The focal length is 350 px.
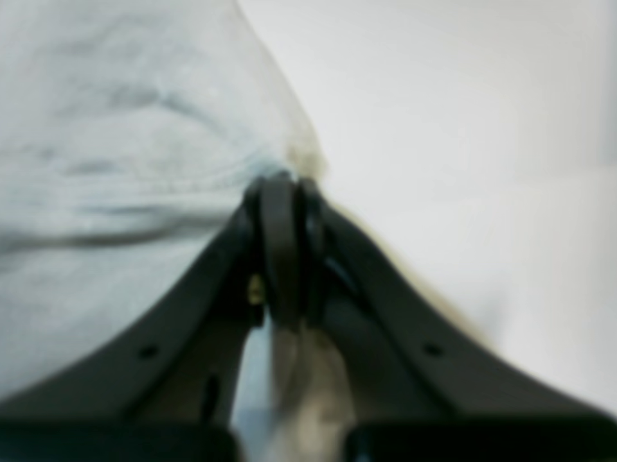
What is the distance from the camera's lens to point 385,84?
123 mm

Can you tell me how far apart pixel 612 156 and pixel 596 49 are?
3.6 centimetres

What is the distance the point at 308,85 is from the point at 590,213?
0.100 meters

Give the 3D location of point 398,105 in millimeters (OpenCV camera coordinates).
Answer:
(31, -43, 122)

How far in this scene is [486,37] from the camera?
0.397 ft

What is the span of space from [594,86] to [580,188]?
3.4 cm

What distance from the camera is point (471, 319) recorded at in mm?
114

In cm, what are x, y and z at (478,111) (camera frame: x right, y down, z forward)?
(5.6, -4.0, 11.9)

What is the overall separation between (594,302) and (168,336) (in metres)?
0.124

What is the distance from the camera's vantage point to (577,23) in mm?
119

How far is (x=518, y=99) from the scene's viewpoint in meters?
0.118

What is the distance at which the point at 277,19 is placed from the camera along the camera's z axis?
128mm

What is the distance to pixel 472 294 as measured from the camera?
0.114 metres

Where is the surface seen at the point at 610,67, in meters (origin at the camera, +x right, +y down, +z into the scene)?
(0.098, -0.053, 0.116)

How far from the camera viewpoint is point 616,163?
0.114 metres

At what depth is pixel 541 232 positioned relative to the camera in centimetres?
11.4

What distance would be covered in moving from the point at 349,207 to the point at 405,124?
3.4cm

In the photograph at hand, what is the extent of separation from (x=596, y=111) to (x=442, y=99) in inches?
1.89
